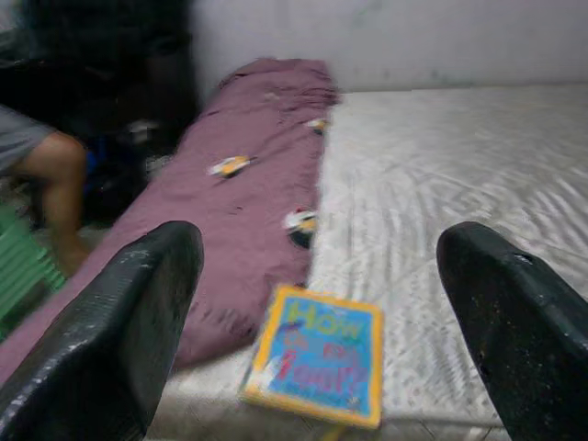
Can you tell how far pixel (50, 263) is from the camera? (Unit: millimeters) approximately 1165 mm
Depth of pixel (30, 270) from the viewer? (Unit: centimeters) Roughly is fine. approximately 109 cm
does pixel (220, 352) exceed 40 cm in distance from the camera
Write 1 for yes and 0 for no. 1
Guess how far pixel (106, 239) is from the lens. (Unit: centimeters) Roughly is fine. approximately 75 cm
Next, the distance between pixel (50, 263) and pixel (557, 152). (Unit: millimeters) approximately 1465 mm
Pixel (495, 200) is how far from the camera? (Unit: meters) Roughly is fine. approximately 0.77 m
